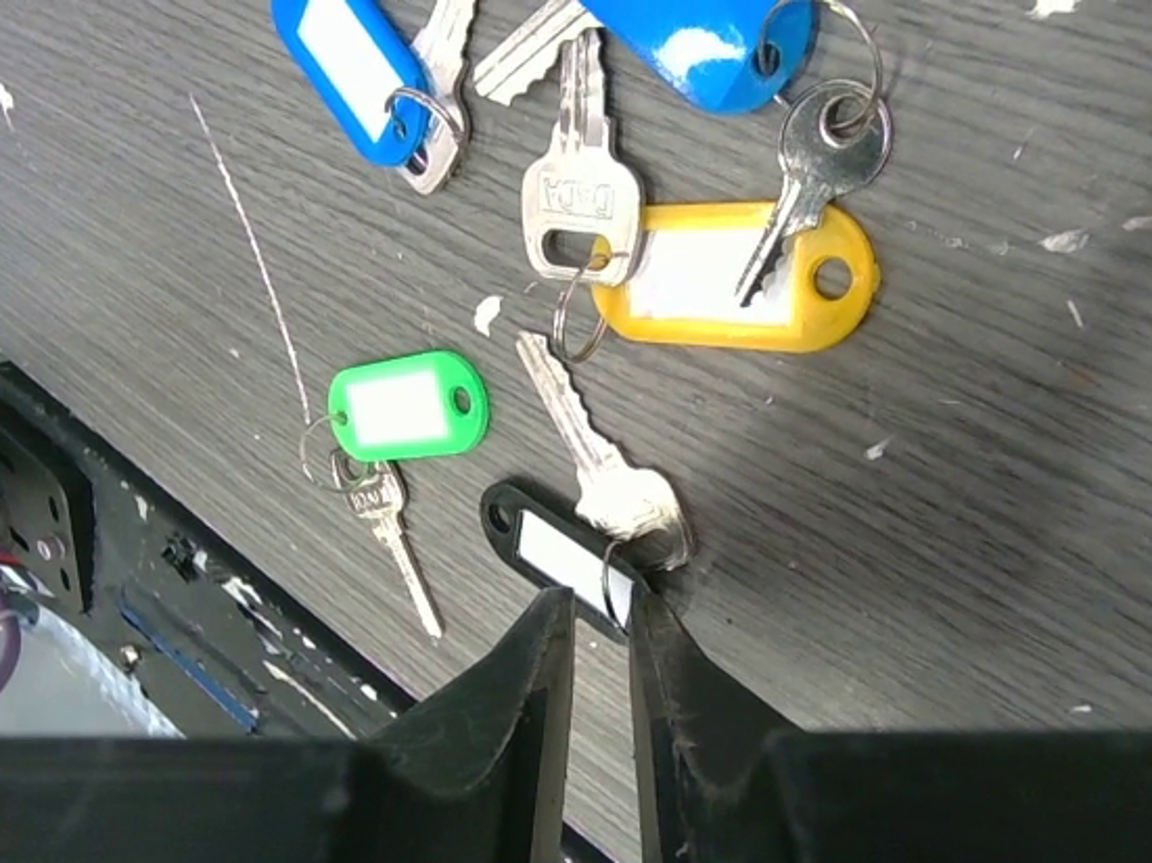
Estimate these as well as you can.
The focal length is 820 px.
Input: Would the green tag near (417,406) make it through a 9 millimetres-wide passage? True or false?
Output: false
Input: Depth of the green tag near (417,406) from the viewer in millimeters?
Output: approx. 175 millimetres
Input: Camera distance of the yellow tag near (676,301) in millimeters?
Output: approx. 132 millimetres
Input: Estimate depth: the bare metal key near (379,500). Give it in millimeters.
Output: approx. 198 millimetres
